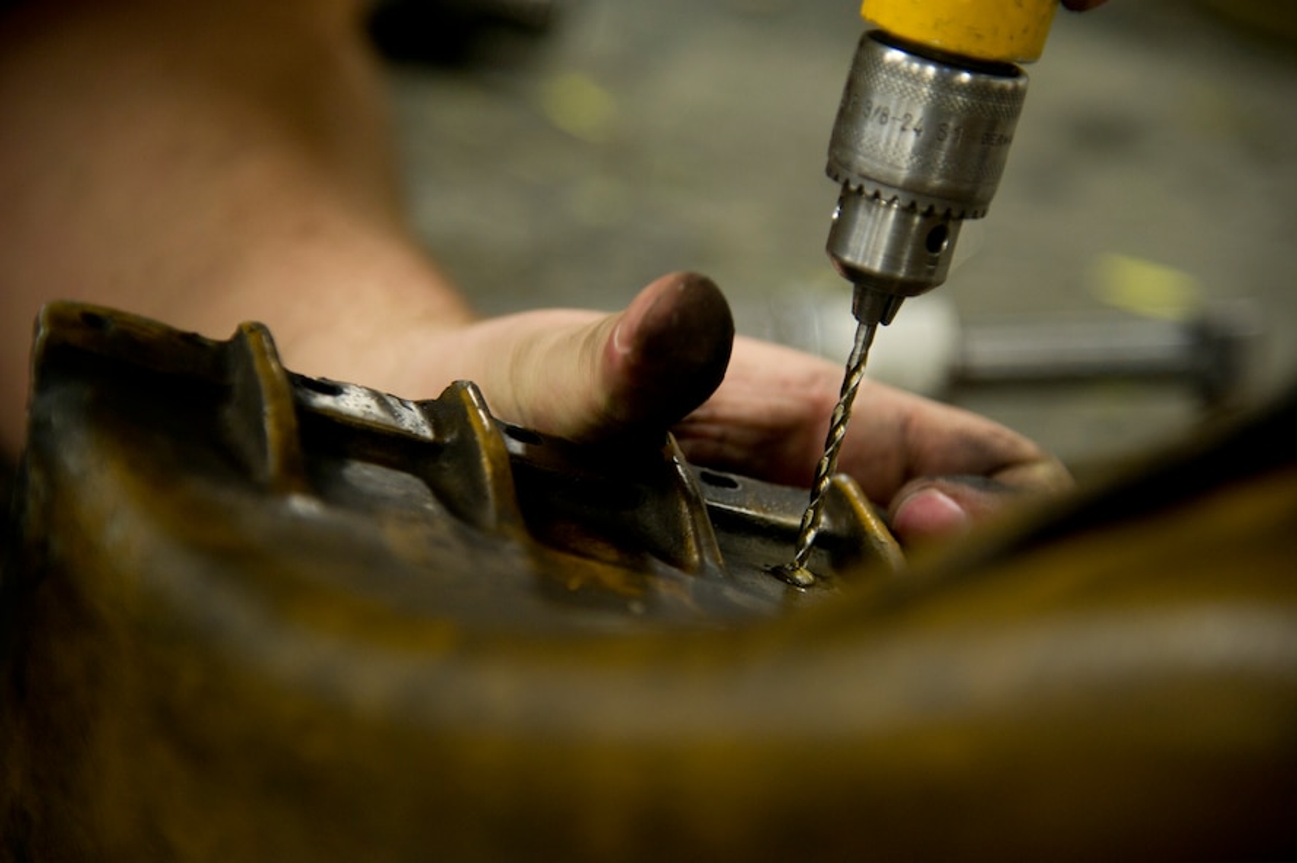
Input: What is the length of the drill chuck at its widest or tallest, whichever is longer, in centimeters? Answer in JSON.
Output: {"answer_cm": 5.5}
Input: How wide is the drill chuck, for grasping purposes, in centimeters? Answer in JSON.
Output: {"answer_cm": 3.3}
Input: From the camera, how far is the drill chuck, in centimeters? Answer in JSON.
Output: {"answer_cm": 41.4}
